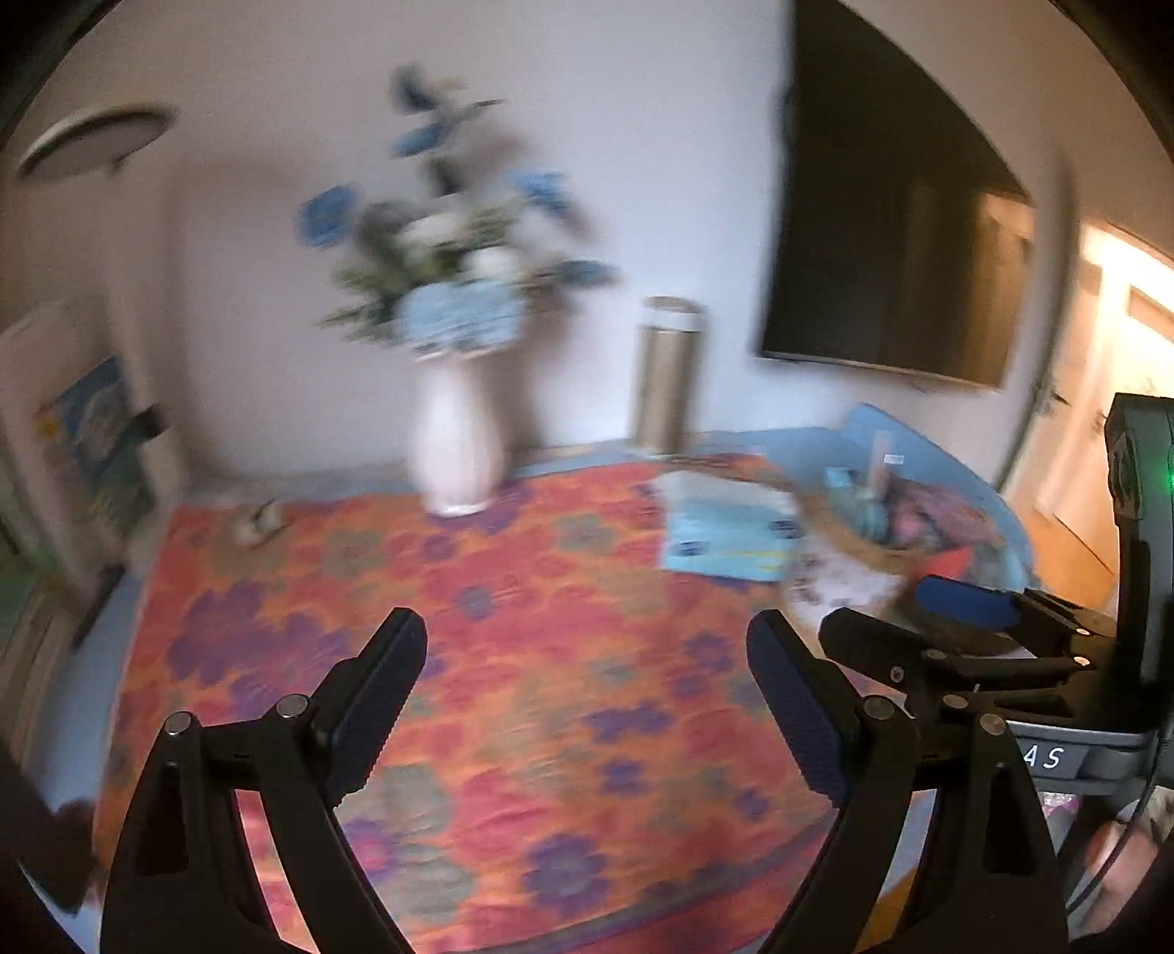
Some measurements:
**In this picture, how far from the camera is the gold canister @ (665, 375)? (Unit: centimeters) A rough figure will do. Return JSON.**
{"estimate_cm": 52}

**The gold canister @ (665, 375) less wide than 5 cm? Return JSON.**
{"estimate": false}

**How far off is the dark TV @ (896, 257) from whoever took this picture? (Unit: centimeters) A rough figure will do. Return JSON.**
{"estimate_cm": 46}

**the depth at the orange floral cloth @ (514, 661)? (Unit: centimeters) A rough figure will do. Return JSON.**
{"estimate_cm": 30}

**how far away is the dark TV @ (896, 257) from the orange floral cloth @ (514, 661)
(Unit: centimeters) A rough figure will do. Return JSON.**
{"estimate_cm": 68}

